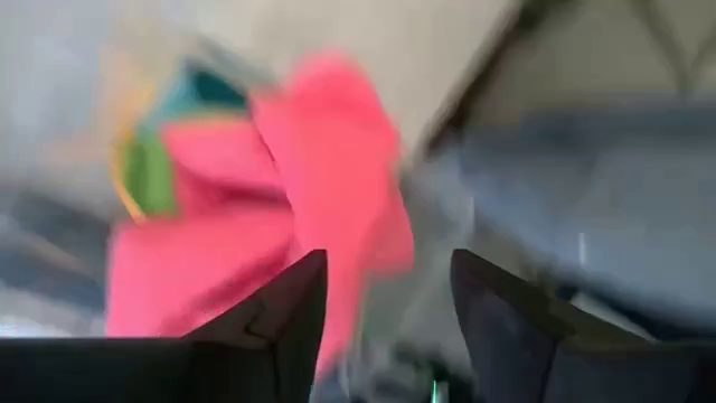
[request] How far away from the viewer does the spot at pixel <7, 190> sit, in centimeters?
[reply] 29.8 centimeters
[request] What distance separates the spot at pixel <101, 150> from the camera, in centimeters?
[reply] 31.2 centimeters
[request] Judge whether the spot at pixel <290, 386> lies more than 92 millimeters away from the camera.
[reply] no
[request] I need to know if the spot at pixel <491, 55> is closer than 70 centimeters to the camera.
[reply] yes
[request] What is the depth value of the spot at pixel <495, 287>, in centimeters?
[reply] 7.9 centimeters
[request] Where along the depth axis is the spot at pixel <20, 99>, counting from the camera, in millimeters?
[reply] 280 millimeters
